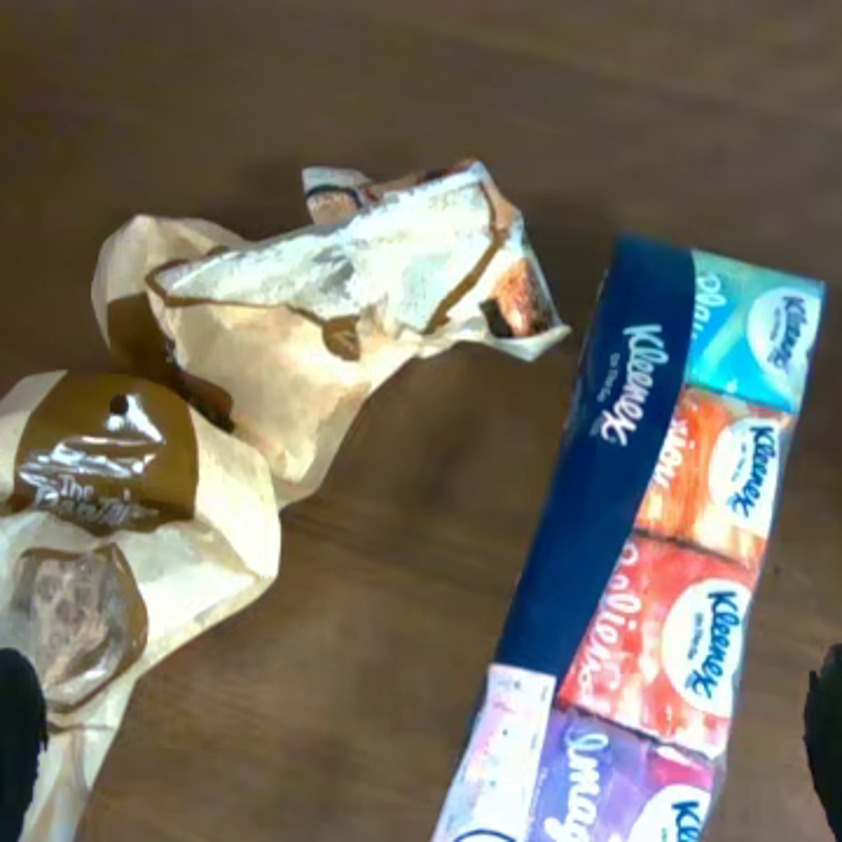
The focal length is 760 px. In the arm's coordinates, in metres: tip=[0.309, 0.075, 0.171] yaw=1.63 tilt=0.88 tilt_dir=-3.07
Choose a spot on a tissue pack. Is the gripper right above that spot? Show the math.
Tissue pack: pixel (658, 562)
Where the gripper would land: (453, 734)
Error right in the picture ≈ 0.059 m
Error up in the picture ≈ 0.045 m
Picture right, in the arm's axes = (cos(yaw), sin(yaw)) = (cos(1.63), sin(1.63)) = (-0.059, 0.998)
Picture up, in the arm's axes = (-sin(yaw), cos(yaw)) = (-0.998, -0.059)
Move = error right · picture right + error up · picture up = 0.059 · (-0.059, 0.998) + 0.045 · (-0.998, -0.059) = (-0.048, 0.056) m
Goal = tip + move = (0.309, 0.075) + (-0.048, 0.056) = (0.261, 0.131) m
Distance to move = √((-0.048)² + 0.056²) = 0.074 m
Lined up (within 0.02 m)? 0.074 ≥ 0.02, so no
